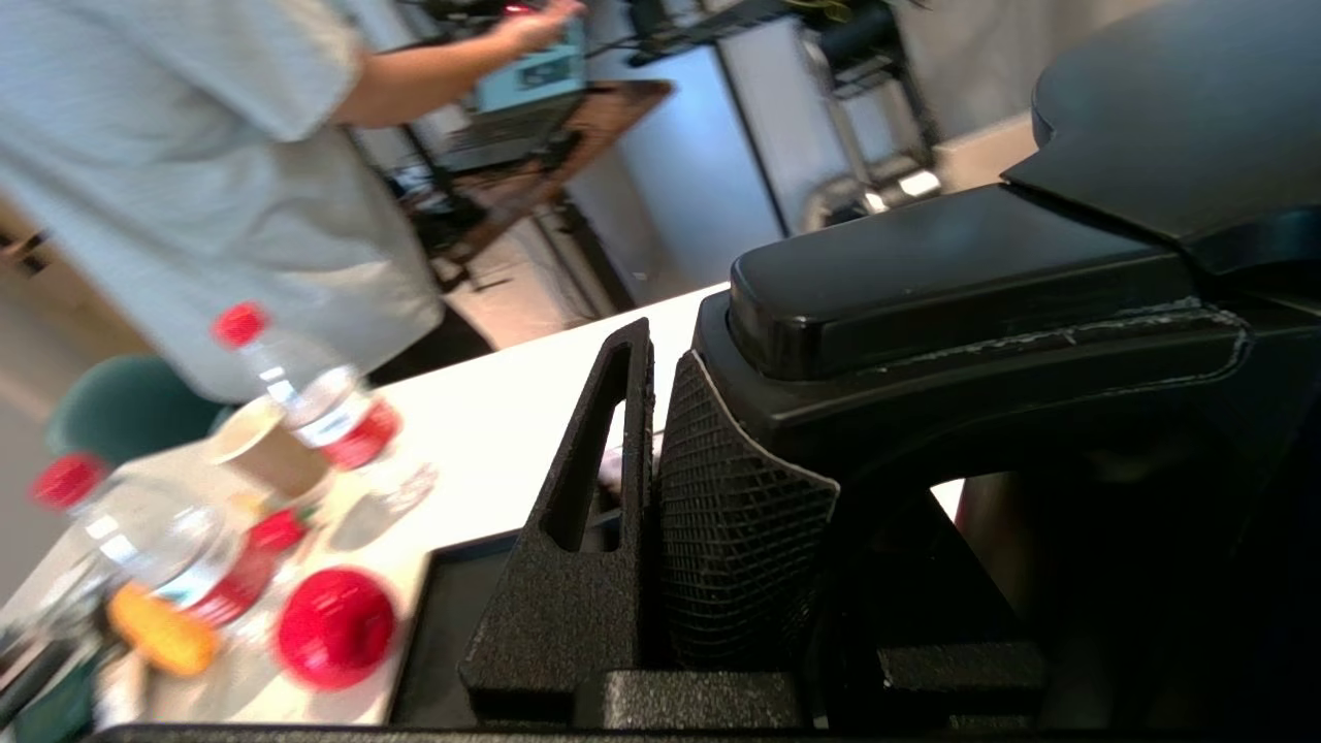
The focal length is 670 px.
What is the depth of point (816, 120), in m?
1.621
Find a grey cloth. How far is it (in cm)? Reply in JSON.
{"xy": [213, 204], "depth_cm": 73.9}
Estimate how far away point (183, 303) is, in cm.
80.0
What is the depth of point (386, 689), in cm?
45.0
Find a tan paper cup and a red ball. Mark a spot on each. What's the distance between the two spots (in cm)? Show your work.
Tan paper cup: at (254, 447), depth ≈ 59.0 cm
Red ball: at (336, 617), depth ≈ 44.2 cm
Offset in the image plane ≈ 17.7 cm
Depth offset = 59.0 - 44.2 = 14.8 cm
Straight-line distance = √(offset in the image plane² + depth offset²) = √(17.7² + 14.8²) = 23.1 cm
